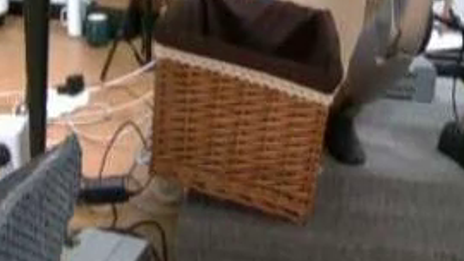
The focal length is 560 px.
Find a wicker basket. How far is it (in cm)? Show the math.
Pixel: (238, 134)
Edges: (155, 110), (321, 160)
Apparent size = sqrt((321 - 155)^2 + (160 - 110)^2) = 173 px
True size: about 29.0 cm
Depth = focal length * true size / apparent size = 560 * 29.0 / 173 = 93.9 cm
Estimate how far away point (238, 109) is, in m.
0.93
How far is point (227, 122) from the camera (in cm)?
93.7
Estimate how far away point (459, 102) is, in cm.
165.4
